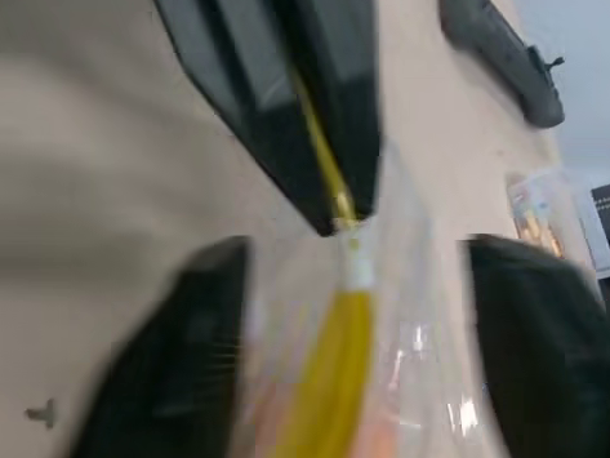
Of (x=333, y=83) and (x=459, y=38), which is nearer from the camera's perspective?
(x=333, y=83)

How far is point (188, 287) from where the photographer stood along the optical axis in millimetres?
79

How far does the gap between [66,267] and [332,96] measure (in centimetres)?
10.4

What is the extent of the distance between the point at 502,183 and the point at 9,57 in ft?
1.29

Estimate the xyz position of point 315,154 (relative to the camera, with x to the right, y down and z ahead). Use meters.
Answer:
(0.002, -0.013, 0.089)

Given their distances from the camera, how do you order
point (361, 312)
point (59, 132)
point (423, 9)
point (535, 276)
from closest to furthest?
1. point (535, 276)
2. point (361, 312)
3. point (59, 132)
4. point (423, 9)

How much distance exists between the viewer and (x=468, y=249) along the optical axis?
0.09 m

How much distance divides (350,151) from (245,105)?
0.02m

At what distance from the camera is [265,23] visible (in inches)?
3.22

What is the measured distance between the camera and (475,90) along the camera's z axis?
1.518ft

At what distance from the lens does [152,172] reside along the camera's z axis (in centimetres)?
18.0

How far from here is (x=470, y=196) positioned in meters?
0.38

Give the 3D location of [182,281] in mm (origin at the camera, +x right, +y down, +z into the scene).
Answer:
(-19, 8, 81)

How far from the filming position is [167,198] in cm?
18.1

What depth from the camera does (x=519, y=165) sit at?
0.49 metres

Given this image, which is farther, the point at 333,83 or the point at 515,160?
the point at 515,160

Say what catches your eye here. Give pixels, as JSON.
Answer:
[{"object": "orange snack", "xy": [384, 456]}]
